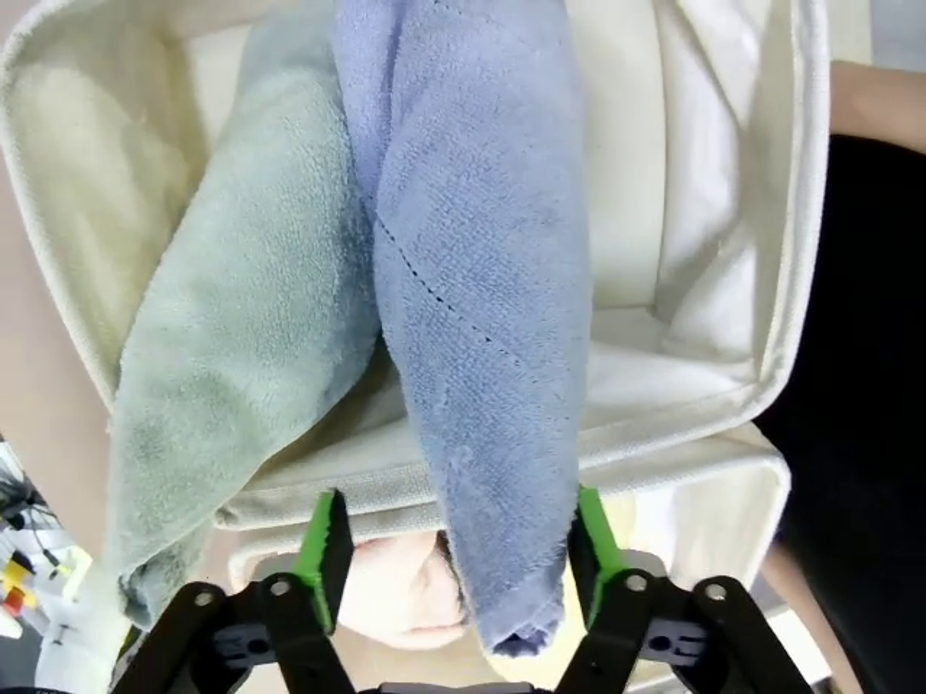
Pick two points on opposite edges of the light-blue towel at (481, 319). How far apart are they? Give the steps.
Real span ≈ 6.0 cm
Endpoints: (385, 336), (590, 300)
Apparent span = √((590 - 385)² + (336 - 300)²) = 208 px
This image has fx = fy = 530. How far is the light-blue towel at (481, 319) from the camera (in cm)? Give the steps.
Depth = focal length · real span / apparent span = 530 · 6.0 / 208 = 15.3 cm
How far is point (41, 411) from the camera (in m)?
0.318
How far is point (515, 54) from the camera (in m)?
0.139
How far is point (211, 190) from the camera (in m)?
0.165
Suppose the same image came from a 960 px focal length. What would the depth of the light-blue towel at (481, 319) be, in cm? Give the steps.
Depth = focal length · real span / apparent span = 960 · 6.0 / 208 = 27.7 cm
